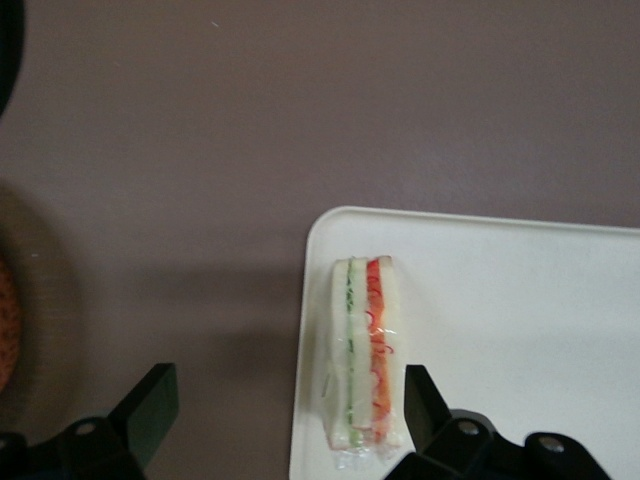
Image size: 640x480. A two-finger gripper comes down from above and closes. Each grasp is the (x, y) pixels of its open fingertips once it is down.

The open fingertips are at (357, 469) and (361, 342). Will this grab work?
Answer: No

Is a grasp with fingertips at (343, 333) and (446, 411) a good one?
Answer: No

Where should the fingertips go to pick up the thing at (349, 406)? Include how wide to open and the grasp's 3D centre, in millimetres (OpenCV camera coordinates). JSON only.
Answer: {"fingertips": [[308, 384], [415, 390]], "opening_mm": 72, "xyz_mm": [26, 96, 262]}

